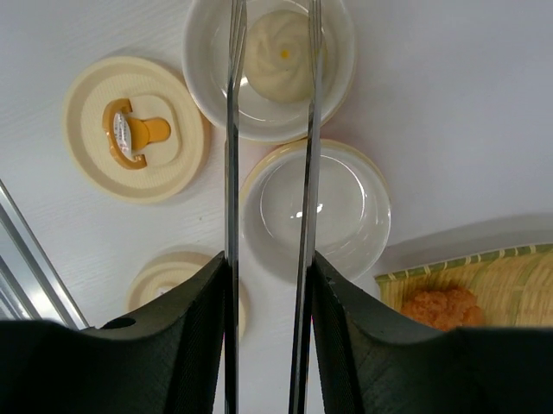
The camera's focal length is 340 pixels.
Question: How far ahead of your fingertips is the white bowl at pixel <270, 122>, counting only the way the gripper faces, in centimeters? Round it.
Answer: 12 cm.

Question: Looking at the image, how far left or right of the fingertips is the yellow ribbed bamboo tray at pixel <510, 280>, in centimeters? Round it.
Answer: 21 cm right.

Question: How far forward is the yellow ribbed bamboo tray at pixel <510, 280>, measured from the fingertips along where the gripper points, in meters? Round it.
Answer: 0.06 m.

